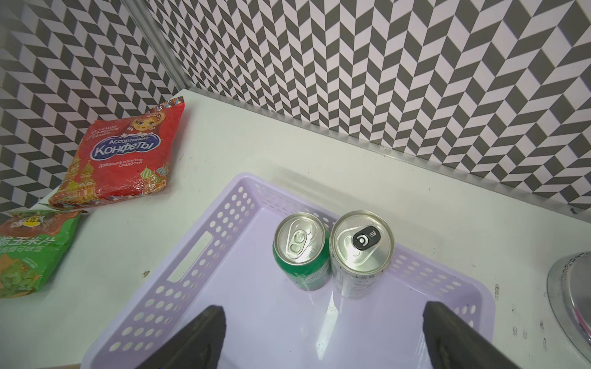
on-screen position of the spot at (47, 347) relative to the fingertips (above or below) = below
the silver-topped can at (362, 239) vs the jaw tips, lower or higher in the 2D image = higher
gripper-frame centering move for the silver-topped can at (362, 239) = right 4 centimetres, down 3 centimetres
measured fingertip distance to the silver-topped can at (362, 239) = 10 centimetres
